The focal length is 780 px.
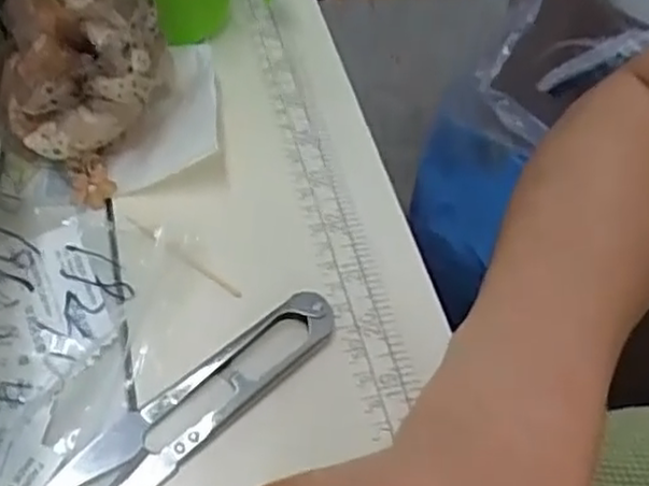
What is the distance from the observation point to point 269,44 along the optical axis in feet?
1.324

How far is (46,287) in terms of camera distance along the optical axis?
30.3cm

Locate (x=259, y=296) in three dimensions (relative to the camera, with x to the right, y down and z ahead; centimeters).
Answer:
(-2.6, 2.1, 31.0)

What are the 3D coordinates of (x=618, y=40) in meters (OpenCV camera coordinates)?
(0.293, -0.203, 0.788)

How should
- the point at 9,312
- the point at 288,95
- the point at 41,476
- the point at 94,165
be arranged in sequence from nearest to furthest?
the point at 41,476
the point at 9,312
the point at 94,165
the point at 288,95

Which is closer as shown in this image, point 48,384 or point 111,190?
point 48,384

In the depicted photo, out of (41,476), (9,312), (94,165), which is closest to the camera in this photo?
(41,476)

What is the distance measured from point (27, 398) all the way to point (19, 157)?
0.118 m

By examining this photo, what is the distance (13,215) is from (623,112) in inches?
10.65

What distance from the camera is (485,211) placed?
860 millimetres

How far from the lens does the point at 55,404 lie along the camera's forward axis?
0.276 meters

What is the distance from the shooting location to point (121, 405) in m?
0.277

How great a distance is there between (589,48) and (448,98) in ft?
0.530

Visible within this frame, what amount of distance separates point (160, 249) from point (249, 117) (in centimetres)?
8.3

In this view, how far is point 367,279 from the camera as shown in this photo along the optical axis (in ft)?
1.044

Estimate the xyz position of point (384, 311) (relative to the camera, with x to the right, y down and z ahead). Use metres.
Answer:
(0.024, 0.027, 0.310)

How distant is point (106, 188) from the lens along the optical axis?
33.5 centimetres

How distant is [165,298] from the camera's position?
1.003 ft

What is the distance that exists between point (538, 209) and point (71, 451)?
0.201 metres

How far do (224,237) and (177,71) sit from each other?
0.326 feet

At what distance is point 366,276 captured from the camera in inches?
12.55

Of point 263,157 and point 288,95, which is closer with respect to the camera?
point 263,157

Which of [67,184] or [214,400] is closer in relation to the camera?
[214,400]
